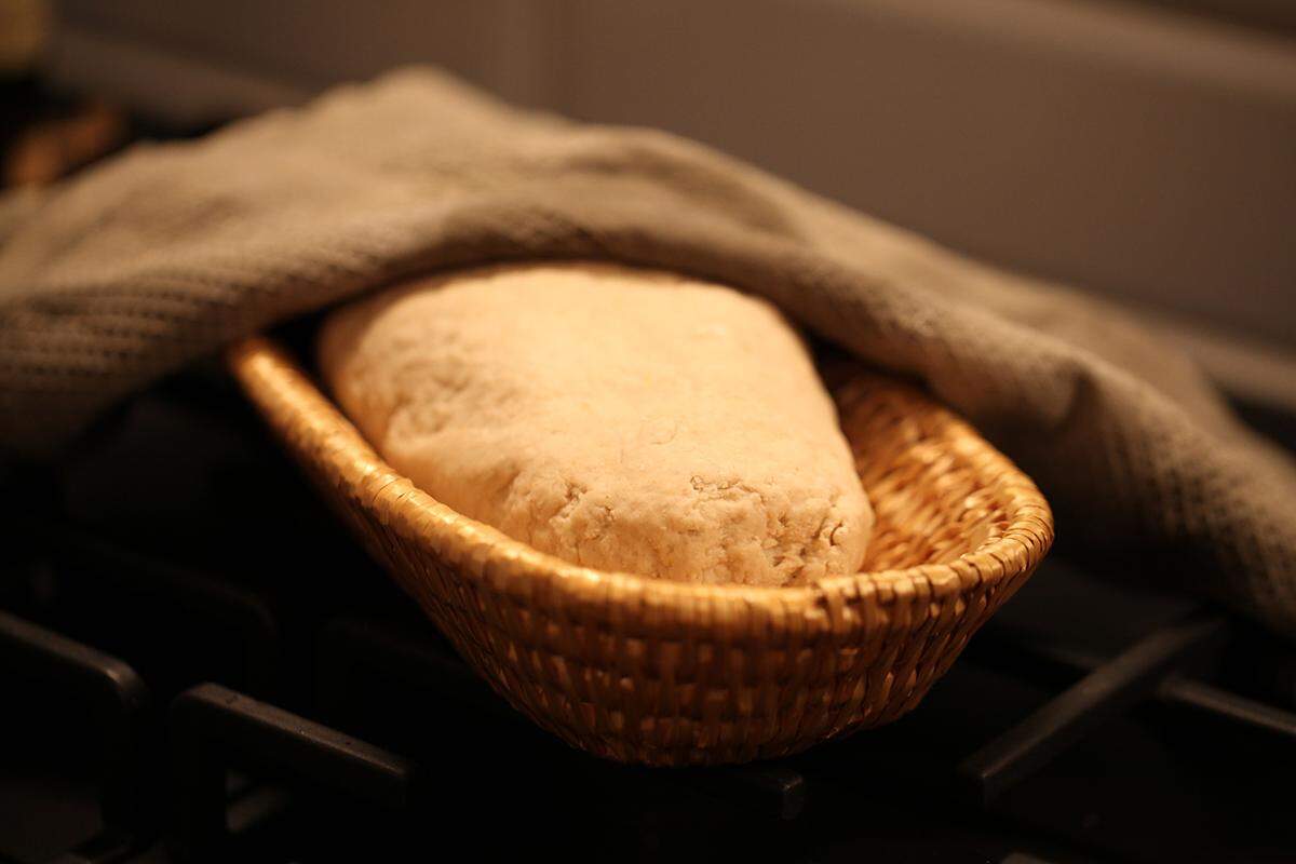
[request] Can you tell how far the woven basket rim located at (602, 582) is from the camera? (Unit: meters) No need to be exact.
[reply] Roughly 0.47 m.
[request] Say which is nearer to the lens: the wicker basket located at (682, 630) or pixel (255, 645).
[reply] Pretty sure it's the wicker basket located at (682, 630).
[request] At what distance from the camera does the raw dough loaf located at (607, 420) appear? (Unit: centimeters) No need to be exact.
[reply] About 54 cm from the camera.
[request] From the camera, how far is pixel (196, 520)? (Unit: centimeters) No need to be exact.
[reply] 72 cm from the camera.
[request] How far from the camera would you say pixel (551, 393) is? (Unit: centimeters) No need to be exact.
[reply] Pixel (551, 393) sits about 55 cm away.
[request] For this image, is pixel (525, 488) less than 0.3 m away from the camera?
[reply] No
